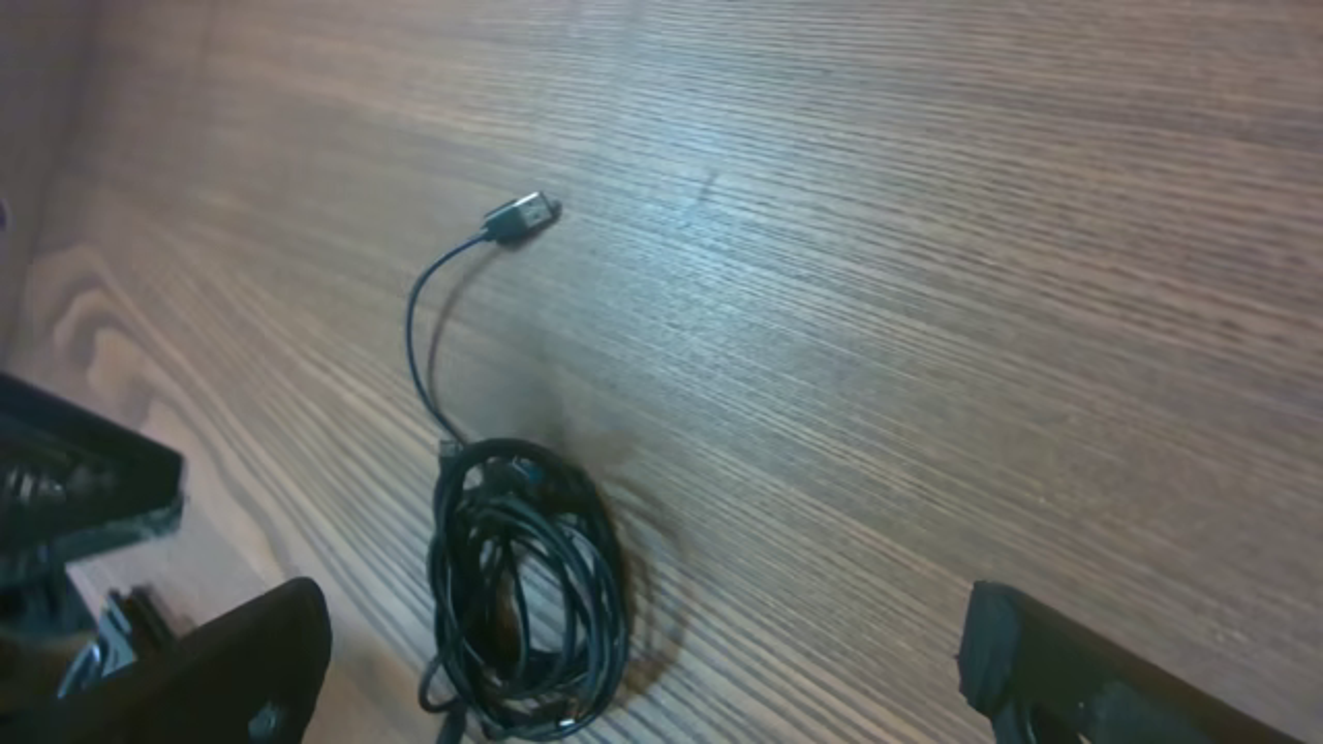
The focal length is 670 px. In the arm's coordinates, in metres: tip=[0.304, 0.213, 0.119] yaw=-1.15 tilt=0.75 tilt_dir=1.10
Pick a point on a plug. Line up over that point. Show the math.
Plug: at (521, 218)
Where the gripper would land: (871, 532)
Error right in the image ≈ -0.149 m
Error up in the image ≈ 0.128 m
Image right, in the arm's axes = (cos(yaw), sin(yaw)) = (cos(-1.15), sin(-1.15)) = (0.408, -0.913)
Image up, in the arm's axes = (-sin(yaw), cos(yaw)) = (0.913, 0.408)
Move = error right × image right + error up × image up = -0.149 × (0.408, -0.913) + 0.128 × (0.913, 0.408) = (0.056, 0.188) m
New position = tip + move = (0.304, 0.213) + (0.056, 0.188) = (0.360, 0.401) m
Length of the move = √(0.056² + 0.188²) = 0.196 m
Lined up before the move (within 0.02 m)? 0.196 ≥ 0.02, so no
